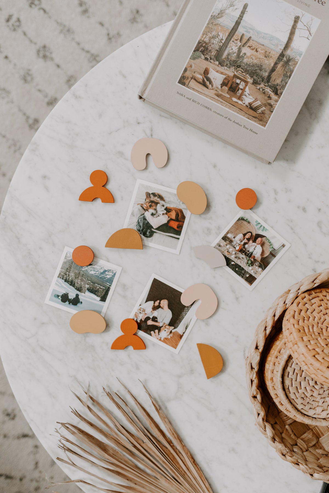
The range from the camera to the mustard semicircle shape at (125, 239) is 22.8 in.
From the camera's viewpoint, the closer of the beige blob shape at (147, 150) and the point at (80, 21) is the beige blob shape at (147, 150).
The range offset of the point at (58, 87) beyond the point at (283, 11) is 10.0 in.
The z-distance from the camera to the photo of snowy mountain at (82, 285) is 23.2 in.
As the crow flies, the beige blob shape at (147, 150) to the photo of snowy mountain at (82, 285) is 8.4 in.
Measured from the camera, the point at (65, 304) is 23.3 in away.
